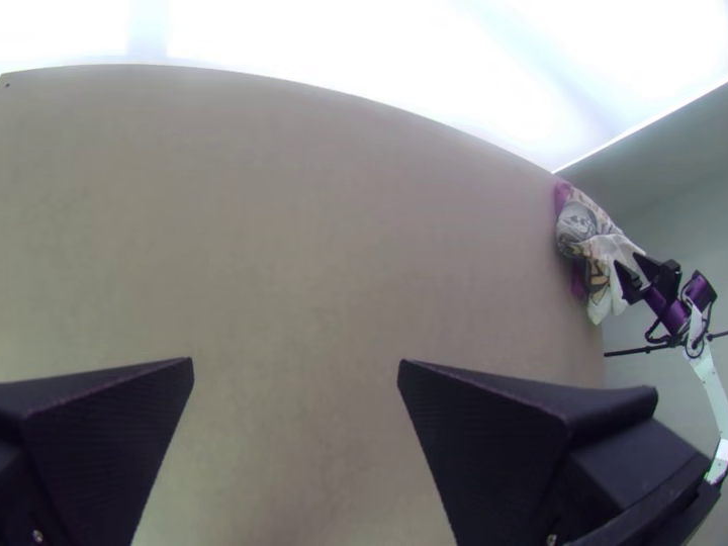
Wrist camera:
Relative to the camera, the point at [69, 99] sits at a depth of 10.1 in.
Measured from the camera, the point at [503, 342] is 19.8 in away.
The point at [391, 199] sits 17.6 in from the camera.
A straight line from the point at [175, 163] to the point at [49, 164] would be 5.7 in long.
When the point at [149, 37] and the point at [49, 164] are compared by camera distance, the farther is the point at [149, 37].
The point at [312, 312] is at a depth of 13.9 in.
